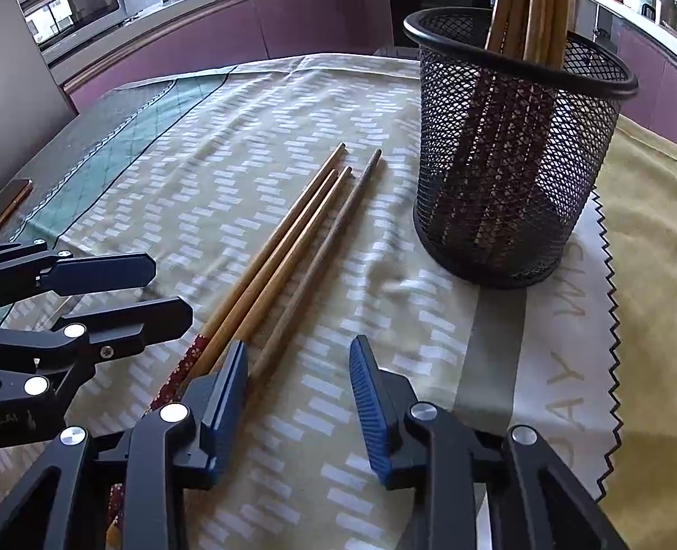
> Tell me: pixel (154,56) or pixel (144,369), which is nearer the camera?
It's pixel (144,369).
> Tell me: pixel (337,498) or pixel (203,367), which is nearer the camera?
It's pixel (337,498).
> Tell me: pixel (126,149) or pixel (431,23), which is nearer the camera?
It's pixel (431,23).
> Say the depth of pixel (343,424). A rough figure will do.
I'd estimate 12 centimetres.
> Estimate the true distance between pixel (126,149) and pixel (337,498). A rough figure will do.
I get 32 centimetres.
> how far is pixel (431,23) from pixel (144,369) in real life
A rough figure will do.
approx 20 centimetres
